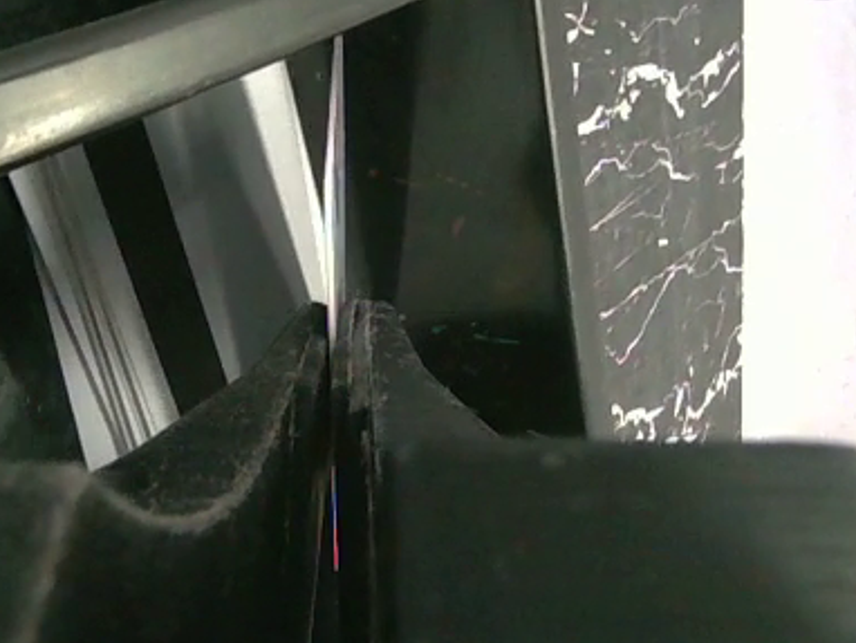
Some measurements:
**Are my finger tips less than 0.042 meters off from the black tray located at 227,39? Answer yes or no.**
no

